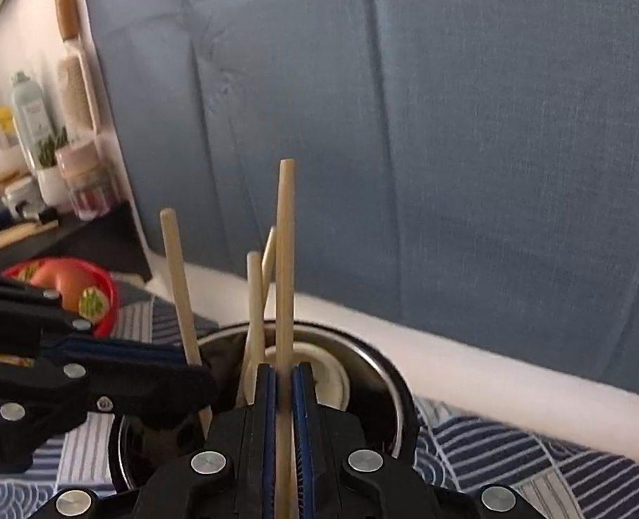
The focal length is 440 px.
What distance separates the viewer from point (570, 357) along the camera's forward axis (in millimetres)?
310

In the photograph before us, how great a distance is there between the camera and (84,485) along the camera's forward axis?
26.8 cm

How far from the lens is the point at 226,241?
48.5 cm

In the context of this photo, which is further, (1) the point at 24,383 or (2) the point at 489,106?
(2) the point at 489,106

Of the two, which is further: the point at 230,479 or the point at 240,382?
the point at 240,382

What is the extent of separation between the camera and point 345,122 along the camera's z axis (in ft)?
1.07

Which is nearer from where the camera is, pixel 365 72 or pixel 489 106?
pixel 489 106

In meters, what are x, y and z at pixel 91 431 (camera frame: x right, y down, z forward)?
(-0.193, 0.148, 0.314)

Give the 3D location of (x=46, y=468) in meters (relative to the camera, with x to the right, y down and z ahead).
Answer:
(-0.222, 0.174, 0.277)

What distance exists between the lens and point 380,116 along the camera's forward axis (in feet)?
1.01

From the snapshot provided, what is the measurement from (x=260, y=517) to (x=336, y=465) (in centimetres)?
2.1

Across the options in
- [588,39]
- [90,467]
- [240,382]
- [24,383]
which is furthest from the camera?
[90,467]

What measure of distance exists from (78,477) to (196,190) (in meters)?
0.32

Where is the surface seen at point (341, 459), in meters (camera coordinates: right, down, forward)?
(0.005, 0.042, 0.084)

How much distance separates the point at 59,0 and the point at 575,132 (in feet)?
1.89

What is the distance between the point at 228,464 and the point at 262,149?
343 mm

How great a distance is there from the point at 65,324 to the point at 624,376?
385 mm

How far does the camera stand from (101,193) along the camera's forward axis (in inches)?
20.92

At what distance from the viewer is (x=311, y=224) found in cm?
40.1

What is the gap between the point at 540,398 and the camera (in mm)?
313

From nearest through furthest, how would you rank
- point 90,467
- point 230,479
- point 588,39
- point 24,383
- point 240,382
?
point 230,479 → point 24,383 → point 240,382 → point 588,39 → point 90,467

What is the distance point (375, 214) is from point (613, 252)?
0.19 m

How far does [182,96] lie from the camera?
411 millimetres
